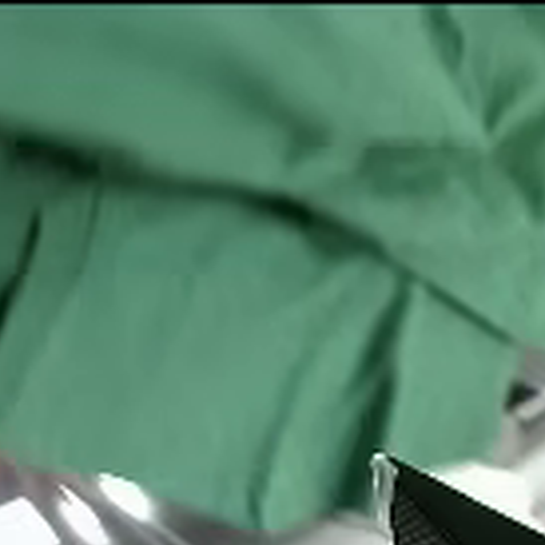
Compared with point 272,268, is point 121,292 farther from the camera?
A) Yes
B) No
B)
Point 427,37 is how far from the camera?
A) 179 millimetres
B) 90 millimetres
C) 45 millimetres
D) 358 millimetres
D)
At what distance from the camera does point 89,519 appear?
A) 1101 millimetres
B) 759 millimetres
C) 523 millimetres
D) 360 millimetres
D)
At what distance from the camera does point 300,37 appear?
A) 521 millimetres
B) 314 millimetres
B)
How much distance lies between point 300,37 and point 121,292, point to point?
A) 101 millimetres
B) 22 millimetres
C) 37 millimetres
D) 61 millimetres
A)
